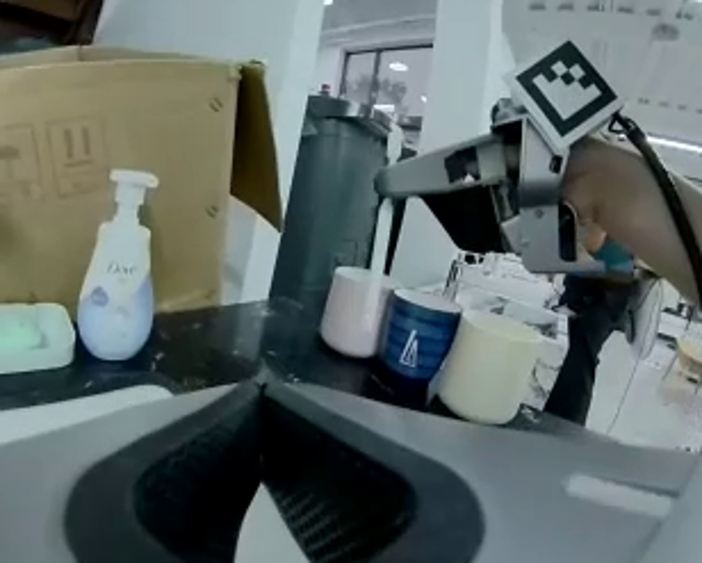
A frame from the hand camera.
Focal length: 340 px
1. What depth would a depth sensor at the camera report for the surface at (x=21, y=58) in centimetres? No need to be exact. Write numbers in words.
Thirty-seven centimetres
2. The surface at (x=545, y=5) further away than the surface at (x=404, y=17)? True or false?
False
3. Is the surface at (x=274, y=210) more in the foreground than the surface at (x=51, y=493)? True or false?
False
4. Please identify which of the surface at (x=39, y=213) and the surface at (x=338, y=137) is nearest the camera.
The surface at (x=39, y=213)
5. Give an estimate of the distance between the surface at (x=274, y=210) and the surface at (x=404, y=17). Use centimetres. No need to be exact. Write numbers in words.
Three hundred eighty-eight centimetres
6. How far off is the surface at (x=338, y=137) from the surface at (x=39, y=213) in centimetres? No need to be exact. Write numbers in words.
Ninety centimetres
